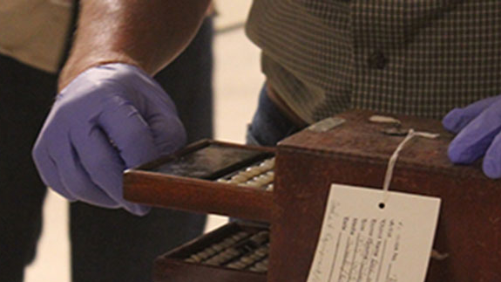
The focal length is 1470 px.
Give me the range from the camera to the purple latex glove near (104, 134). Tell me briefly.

110.4 cm or so.

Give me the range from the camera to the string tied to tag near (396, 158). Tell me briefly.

94.8 cm or so.

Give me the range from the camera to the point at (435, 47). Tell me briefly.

118.6 cm or so.

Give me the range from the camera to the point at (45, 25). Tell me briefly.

162.0 cm or so.

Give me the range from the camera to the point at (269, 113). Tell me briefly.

140.4 cm or so.

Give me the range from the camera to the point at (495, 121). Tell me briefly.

96.2 cm or so.

